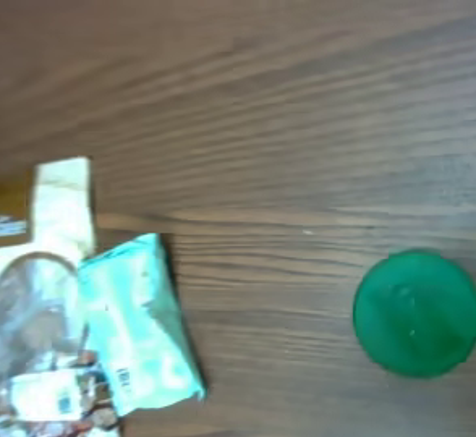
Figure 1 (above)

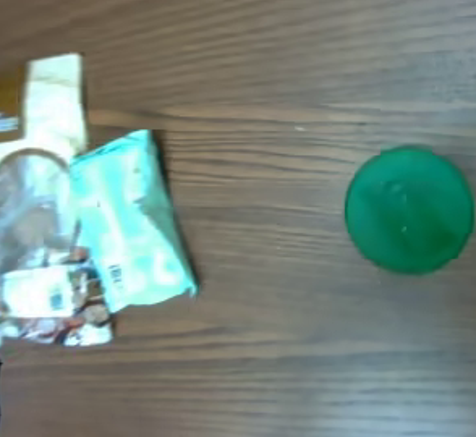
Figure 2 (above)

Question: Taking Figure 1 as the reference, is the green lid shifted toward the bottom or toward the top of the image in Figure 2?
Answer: Toward the top.

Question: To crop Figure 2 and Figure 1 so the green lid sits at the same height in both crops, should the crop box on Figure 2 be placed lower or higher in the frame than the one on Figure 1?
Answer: Higher.

